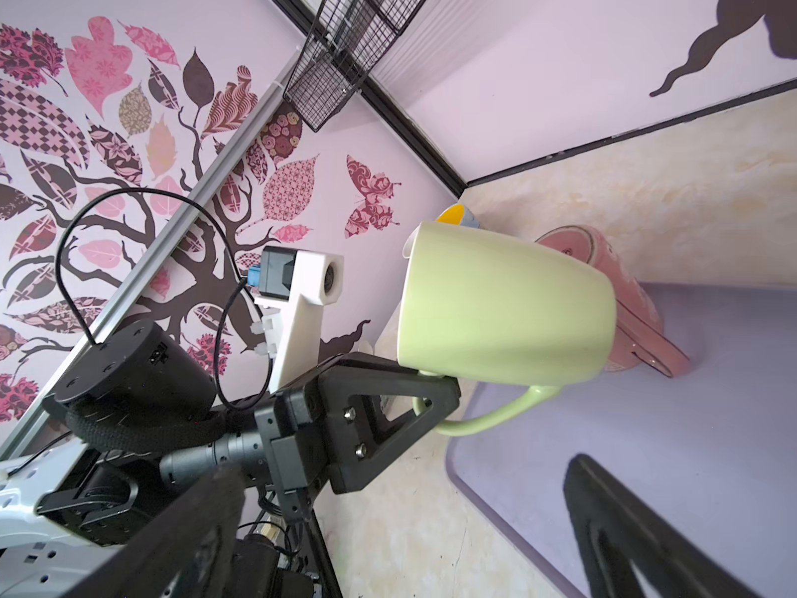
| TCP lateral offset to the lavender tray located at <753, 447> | right 24.2 centimeters |
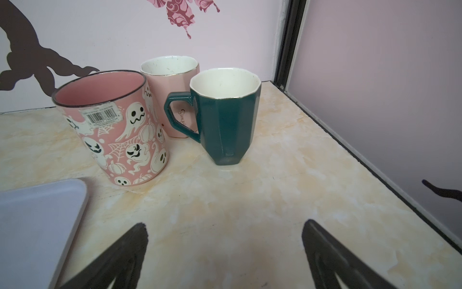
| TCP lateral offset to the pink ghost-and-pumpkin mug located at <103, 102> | left 11.5 centimeters |
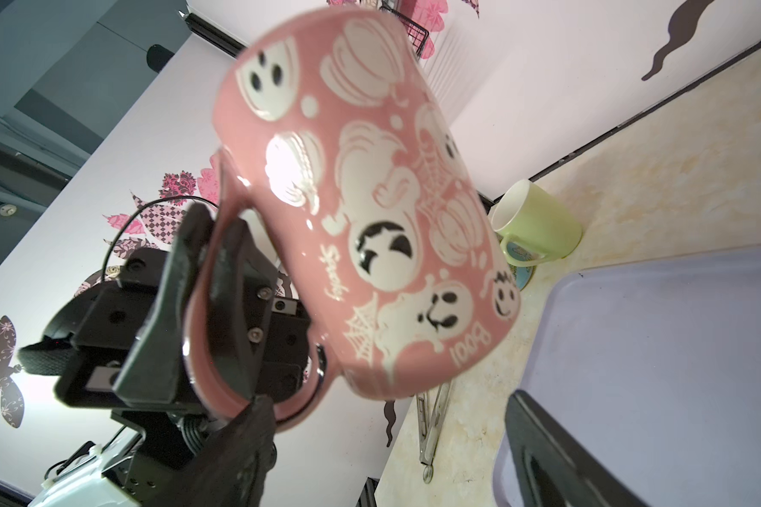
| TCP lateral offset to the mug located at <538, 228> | right 20.2 centimeters |
